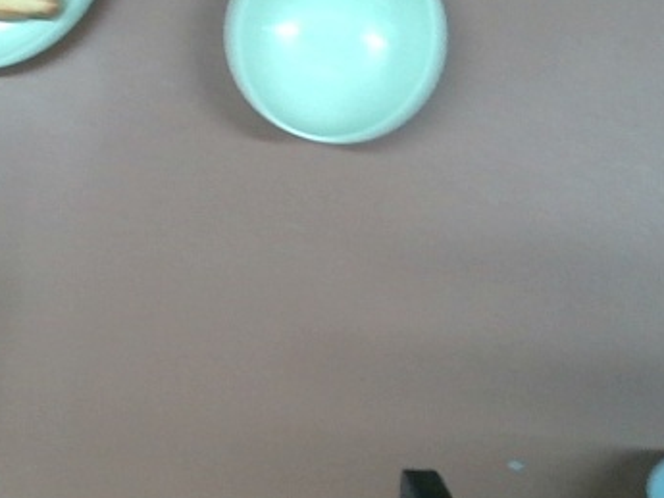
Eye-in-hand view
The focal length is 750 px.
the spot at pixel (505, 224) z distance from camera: 56.1 cm
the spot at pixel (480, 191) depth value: 55.6 cm
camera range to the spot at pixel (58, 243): 52.8 cm
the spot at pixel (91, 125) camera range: 52.0 cm
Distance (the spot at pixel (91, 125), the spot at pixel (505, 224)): 30.8 cm
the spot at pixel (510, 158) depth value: 55.6 cm
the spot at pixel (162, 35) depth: 51.8 cm
